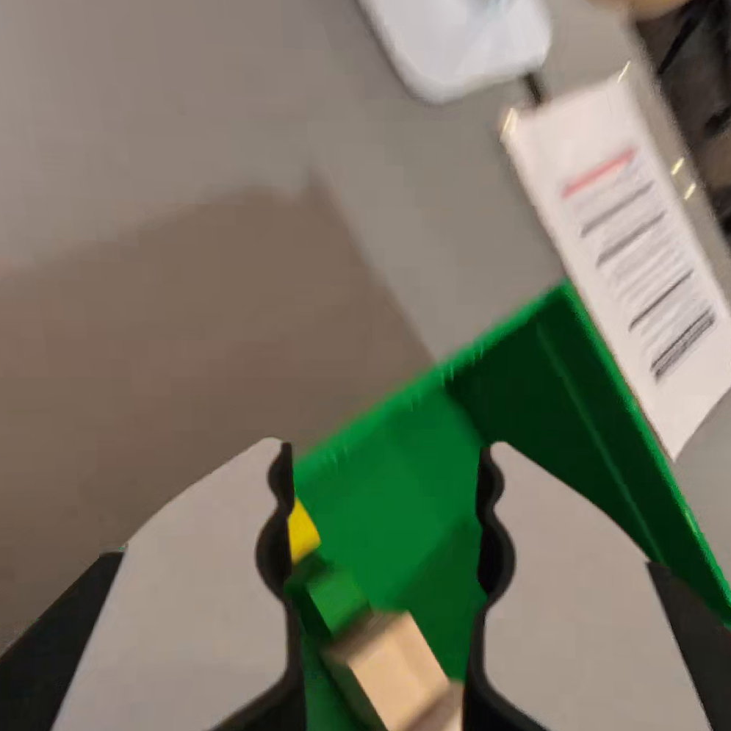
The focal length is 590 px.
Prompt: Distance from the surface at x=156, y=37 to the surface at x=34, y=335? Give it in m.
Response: 0.172 m

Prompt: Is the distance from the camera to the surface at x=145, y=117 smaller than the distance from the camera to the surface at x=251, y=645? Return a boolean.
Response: False

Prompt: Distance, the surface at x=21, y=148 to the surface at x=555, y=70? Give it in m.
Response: Roughly 0.401 m.

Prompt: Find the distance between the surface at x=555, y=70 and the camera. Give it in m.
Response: 0.521 m.

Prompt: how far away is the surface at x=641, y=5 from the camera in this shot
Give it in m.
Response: Its depth is about 0.316 m.

